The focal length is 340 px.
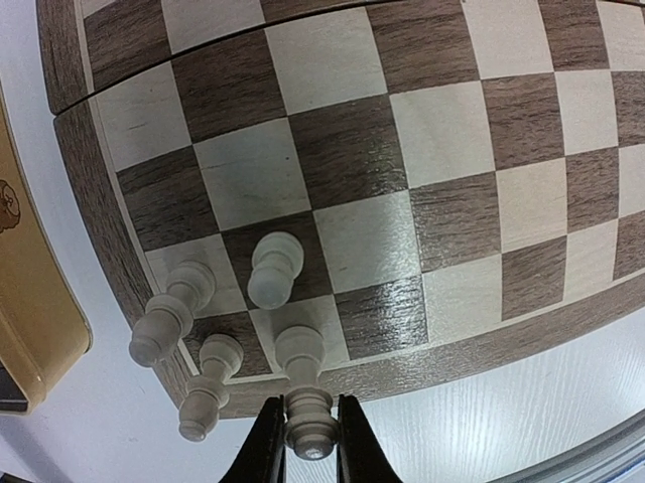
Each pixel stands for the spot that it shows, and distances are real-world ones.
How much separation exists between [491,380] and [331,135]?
15.3 centimetres

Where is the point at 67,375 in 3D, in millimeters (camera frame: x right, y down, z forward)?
(-157, 90, 168)

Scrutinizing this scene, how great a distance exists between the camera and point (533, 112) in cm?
9.3

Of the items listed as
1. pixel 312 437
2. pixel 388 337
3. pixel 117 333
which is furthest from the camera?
pixel 117 333

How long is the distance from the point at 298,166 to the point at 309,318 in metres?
0.053

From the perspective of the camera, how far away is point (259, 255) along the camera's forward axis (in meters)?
0.103

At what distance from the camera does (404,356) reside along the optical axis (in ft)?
0.404

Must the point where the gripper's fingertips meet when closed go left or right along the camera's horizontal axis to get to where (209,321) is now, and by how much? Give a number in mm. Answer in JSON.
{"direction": "left", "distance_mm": 38}

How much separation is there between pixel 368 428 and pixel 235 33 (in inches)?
4.53

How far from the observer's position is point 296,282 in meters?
0.114

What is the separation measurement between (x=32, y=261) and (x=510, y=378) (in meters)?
0.253

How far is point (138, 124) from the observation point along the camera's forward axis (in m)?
0.098

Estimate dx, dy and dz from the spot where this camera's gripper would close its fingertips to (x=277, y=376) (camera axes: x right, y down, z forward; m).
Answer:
(-0.014, 0.003, 0.034)

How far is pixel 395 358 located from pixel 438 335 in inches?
0.74

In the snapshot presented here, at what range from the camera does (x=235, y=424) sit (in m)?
0.170

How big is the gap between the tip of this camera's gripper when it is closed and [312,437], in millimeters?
17

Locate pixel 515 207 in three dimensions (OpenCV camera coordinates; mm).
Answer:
(69, -10, 104)

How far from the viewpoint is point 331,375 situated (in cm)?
12.7

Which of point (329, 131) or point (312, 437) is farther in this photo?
point (329, 131)

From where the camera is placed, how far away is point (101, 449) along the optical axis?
7.57 inches

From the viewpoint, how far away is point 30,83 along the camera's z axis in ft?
0.373

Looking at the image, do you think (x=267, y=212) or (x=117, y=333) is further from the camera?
(x=117, y=333)

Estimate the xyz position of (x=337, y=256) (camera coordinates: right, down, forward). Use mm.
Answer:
(8, 7, 110)

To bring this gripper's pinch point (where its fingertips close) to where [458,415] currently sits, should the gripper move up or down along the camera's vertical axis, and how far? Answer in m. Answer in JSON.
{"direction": "down", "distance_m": 0.049}

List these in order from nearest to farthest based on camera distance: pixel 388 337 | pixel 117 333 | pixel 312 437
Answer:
pixel 312 437, pixel 388 337, pixel 117 333

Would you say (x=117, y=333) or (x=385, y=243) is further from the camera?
(x=117, y=333)

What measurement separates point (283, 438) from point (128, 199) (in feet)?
0.296
